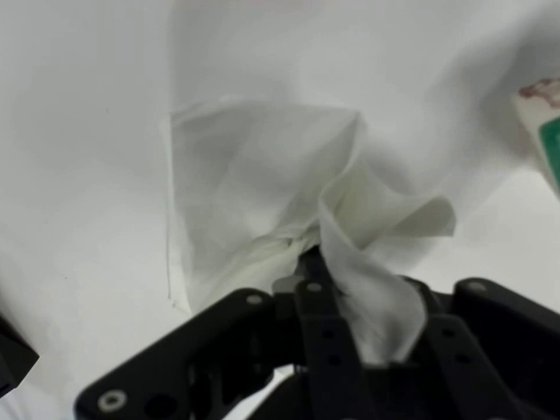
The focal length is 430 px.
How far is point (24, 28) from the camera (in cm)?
16.1
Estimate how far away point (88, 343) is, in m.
0.256
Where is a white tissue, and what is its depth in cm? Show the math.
Location: (276, 190)
Endpoints: (169, 182), (407, 250)
Span in the image = sqrt((407 - 169)^2 + (250 - 182)^2) = 248 px
Actual span ≈ 10.0 cm
Depth = focal length * actual span / span in the image = 430 * 10.0 / 248 = 17.3 cm
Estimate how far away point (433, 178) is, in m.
0.152
